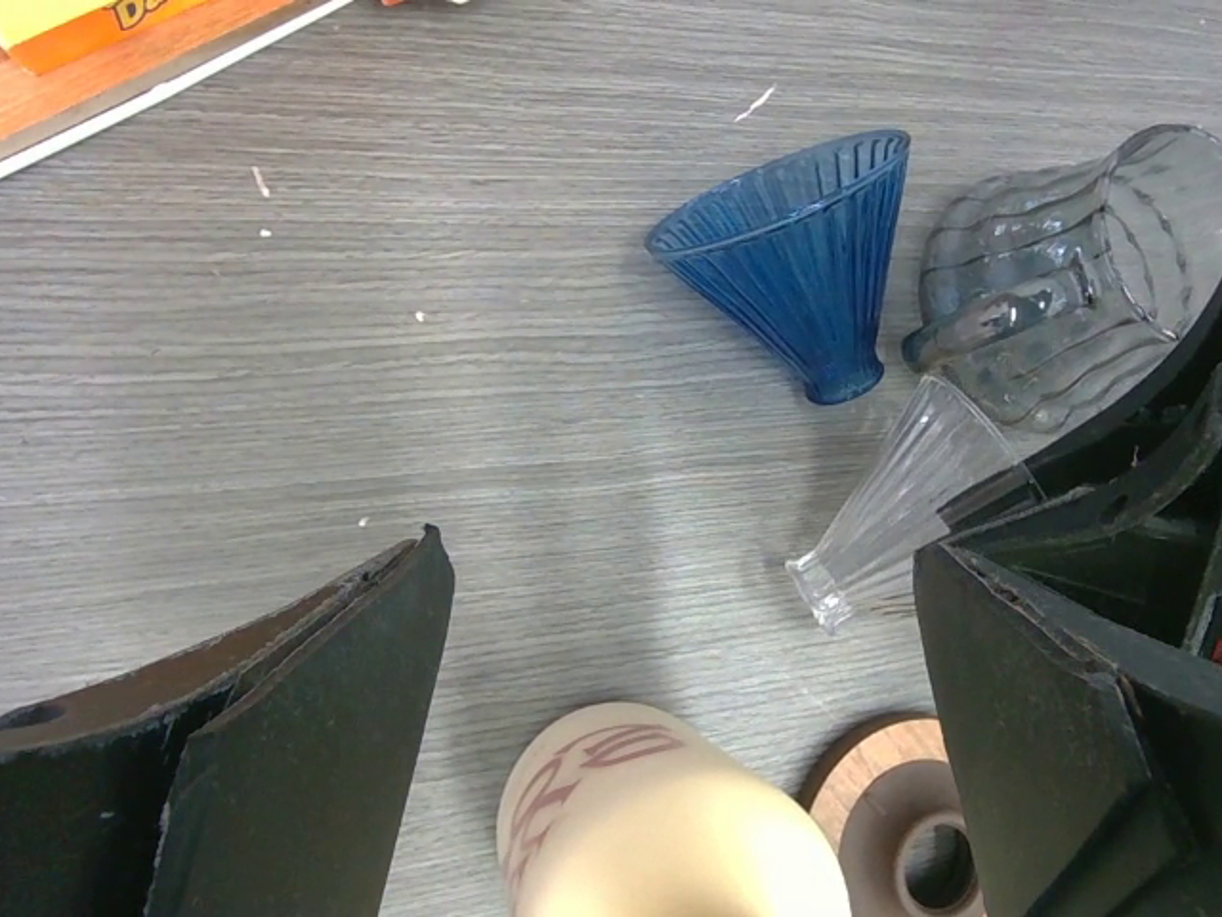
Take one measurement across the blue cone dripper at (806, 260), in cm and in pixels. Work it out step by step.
Actual span ≈ 7.9 cm
Edge pixels: (745, 327), (908, 150)
Span in the image = √((908 - 745)² + (327 - 150)²) = 241 px
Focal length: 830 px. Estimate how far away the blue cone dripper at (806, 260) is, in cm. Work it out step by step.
Distance from the camera = focal length · actual span / span in the image = 830 · 7.9 / 241 = 27.2 cm
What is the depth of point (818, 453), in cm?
32.6
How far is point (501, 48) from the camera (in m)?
0.31
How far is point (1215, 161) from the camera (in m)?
0.28
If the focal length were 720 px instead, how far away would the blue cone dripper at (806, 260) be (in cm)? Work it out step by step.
Distance from the camera = focal length · actual span / span in the image = 720 · 7.9 / 241 = 23.6 cm
